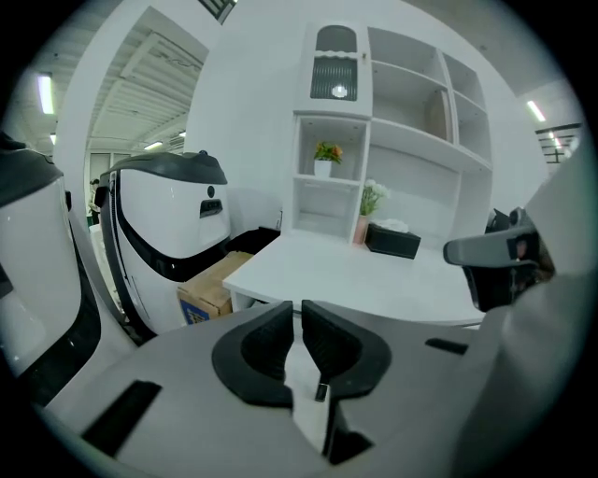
1. how far is point (331,142) from point (358,211) in real life
16.6 inches.
2. what depth is point (358,211) at
20.1 inches.
3. How far is point (221,225) from me, looking through this camera?
26.5 inches.
4. Is it point (257,270) or point (331,142) that's closer to the camera?
Point (257,270).
5. Compute the depth of point (273,206) in camera coordinates.
33.1 inches.
6. what is distance of point (303,166) to the camera
24.9 inches.
7. Along the viewing direction, how far away is point (177,322)?
16.4 inches.
